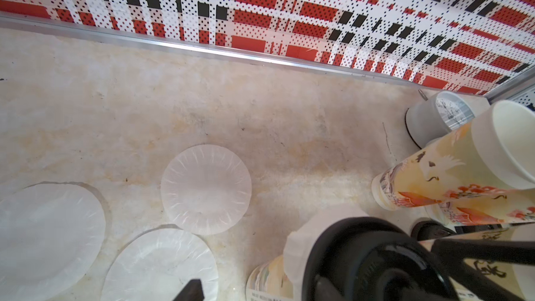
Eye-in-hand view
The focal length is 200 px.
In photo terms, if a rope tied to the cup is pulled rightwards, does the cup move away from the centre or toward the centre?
away from the centre
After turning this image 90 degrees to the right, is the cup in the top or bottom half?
bottom
